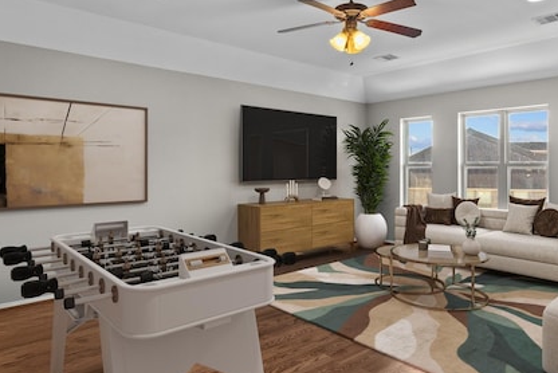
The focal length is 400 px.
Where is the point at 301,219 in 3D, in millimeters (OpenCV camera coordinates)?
(332, 458, 5707)

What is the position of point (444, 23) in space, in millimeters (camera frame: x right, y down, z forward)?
(1767, -1733, 4101)

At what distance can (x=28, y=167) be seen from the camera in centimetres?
409

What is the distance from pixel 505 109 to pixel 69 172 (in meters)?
5.53

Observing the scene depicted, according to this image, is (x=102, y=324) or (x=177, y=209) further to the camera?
(x=177, y=209)

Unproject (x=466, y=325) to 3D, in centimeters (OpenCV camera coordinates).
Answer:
(154, 114, 323)

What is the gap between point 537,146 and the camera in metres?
5.20

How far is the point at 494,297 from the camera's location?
3.90 meters

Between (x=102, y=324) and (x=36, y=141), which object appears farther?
(x=36, y=141)

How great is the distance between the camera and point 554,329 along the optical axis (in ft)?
7.72

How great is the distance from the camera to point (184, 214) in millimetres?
5130

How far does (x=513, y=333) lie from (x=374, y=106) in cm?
487

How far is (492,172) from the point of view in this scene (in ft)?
18.6

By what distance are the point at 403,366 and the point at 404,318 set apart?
809 millimetres

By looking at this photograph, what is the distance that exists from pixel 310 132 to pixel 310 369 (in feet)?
13.7

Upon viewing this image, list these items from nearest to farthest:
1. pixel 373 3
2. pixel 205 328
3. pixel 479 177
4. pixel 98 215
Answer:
pixel 205 328
pixel 373 3
pixel 98 215
pixel 479 177

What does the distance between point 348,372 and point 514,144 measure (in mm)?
4411

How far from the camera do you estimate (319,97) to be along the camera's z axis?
6.50m

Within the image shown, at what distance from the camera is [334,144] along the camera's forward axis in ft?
21.8

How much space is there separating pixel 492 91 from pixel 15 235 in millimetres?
6019

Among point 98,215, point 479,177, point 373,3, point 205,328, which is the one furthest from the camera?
point 479,177

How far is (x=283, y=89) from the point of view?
237 inches

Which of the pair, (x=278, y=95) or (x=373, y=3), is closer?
(x=373, y=3)
